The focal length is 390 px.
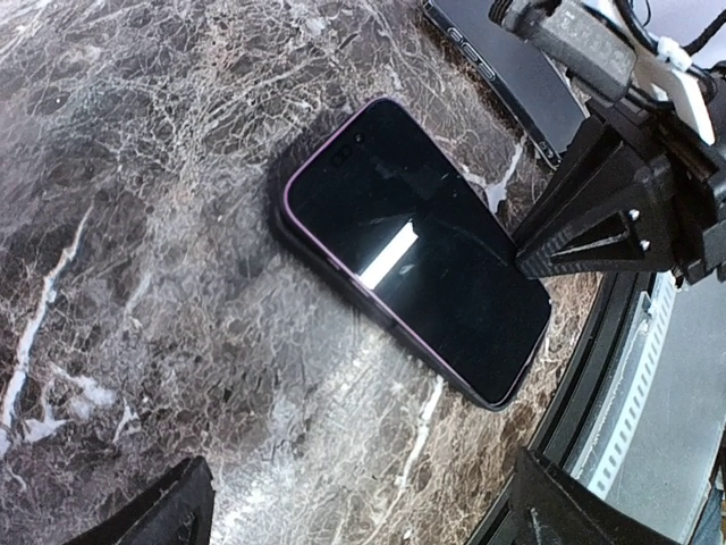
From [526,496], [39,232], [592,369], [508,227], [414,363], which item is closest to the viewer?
[526,496]

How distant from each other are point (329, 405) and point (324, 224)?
73mm

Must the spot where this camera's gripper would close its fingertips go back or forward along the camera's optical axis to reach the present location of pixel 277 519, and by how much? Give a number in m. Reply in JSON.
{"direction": "forward", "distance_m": 0.046}

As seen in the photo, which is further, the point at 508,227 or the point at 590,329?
the point at 590,329

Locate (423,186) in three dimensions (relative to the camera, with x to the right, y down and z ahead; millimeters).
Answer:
(29, -37, 160)

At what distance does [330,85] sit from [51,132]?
0.417ft

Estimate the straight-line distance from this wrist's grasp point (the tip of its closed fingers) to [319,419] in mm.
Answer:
61

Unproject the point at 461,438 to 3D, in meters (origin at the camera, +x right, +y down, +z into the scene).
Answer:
(0.054, 0.082, 0.179)

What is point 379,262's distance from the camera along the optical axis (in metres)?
0.151

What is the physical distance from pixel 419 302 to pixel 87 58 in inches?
7.09

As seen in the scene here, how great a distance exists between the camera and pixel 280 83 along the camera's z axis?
0.160 metres

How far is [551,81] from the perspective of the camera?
23.4cm

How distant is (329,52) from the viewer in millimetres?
172

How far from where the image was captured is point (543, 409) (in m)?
0.206

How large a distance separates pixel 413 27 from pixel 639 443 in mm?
369

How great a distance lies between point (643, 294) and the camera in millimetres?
269

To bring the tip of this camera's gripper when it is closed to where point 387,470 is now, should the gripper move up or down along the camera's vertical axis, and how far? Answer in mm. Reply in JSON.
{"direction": "down", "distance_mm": 35}

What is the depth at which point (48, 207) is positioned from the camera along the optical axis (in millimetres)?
115

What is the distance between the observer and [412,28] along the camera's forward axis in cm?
19.7

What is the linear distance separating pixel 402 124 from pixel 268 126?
0.187 ft

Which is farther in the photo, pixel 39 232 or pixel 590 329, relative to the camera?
pixel 590 329

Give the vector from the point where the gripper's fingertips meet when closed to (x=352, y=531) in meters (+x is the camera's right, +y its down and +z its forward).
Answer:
(-0.003, 0.063, 0.058)

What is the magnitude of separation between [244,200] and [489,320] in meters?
0.120

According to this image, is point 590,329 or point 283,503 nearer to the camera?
point 283,503

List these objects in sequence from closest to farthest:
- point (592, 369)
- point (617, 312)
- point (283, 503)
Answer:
point (283, 503) < point (592, 369) < point (617, 312)

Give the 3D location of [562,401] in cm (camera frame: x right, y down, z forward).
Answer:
(13.1, 8.0, 21.3)

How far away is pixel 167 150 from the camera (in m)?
0.137
